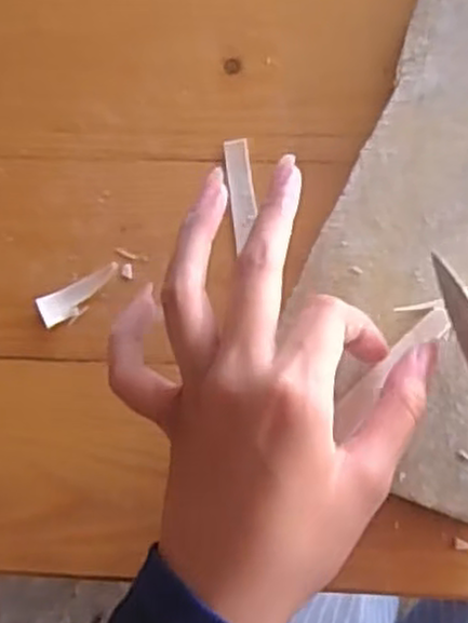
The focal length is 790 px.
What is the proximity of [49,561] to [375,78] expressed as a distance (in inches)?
9.74

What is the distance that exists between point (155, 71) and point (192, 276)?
0.425 ft

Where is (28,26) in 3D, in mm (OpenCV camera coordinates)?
(-92, -127, 368)

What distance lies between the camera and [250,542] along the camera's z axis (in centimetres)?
25.1

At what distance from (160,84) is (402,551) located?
224 mm

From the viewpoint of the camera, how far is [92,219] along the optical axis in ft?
1.142

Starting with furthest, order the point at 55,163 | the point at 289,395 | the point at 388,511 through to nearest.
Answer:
1. the point at 55,163
2. the point at 388,511
3. the point at 289,395

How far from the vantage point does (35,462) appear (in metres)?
0.325

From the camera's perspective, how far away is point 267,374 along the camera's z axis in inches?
10.02

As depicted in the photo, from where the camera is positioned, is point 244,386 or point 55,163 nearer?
point 244,386

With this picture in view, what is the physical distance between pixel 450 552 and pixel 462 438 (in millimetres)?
46

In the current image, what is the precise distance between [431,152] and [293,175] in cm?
7.0

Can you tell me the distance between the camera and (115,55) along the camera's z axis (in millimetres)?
362

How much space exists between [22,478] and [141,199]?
130mm

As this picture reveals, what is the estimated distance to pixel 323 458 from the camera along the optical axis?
9.97 inches

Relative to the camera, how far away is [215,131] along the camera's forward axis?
1.157ft

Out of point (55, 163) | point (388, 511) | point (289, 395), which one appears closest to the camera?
point (289, 395)

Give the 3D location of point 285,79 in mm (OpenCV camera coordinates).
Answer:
(23, -101, 358)

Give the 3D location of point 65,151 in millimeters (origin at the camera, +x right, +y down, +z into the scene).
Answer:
(-74, -69, 356)

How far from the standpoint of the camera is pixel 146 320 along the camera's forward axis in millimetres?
288

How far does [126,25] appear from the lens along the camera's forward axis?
1.196 feet

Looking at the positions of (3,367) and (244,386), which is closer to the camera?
(244,386)

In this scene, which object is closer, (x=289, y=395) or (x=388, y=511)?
(x=289, y=395)
